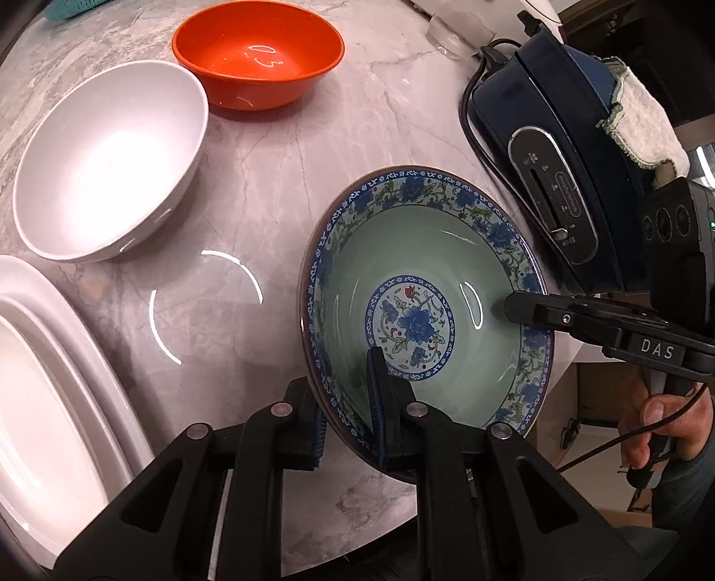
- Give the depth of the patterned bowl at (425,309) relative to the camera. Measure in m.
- 0.152 metres
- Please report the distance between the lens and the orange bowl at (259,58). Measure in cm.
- 14.4 centimetres
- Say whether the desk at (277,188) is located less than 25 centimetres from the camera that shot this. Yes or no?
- yes
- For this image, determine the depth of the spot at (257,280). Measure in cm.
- 14.1 centimetres
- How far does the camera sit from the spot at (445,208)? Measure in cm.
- 14.0 centimetres
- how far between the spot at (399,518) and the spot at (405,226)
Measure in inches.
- 8.3 inches
